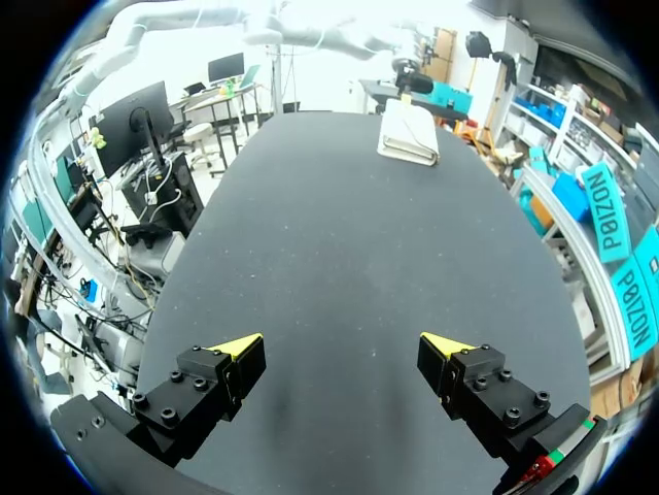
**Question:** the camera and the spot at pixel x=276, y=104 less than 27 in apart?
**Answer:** no

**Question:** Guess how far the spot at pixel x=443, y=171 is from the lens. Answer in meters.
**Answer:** around 0.446 m

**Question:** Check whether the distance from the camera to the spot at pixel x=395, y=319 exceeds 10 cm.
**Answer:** yes

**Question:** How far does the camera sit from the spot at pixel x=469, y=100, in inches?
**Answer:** around 39.5 in

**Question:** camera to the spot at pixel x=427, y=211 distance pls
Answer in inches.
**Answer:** around 13.5 in

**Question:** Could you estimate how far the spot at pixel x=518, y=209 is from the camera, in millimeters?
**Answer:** around 397 mm

